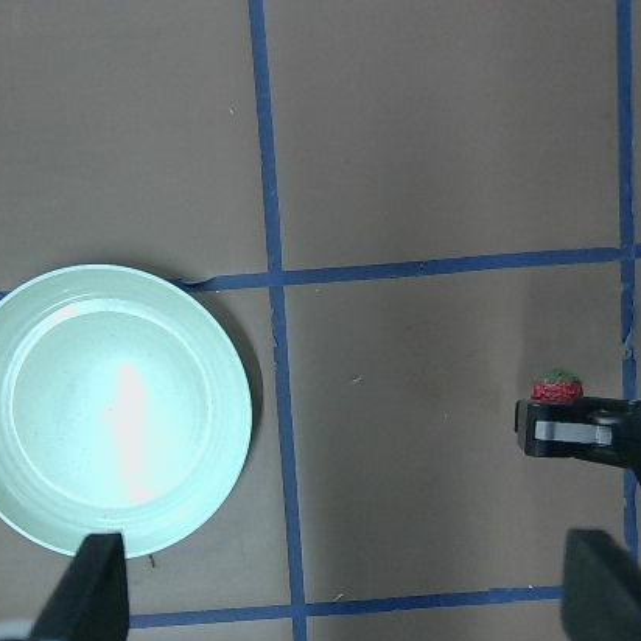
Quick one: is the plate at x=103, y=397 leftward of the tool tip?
yes

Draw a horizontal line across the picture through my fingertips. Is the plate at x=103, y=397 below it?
no

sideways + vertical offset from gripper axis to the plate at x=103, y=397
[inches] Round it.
6 to the left / 2 down

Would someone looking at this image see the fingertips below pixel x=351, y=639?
no

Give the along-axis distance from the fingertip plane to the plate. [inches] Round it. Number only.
13

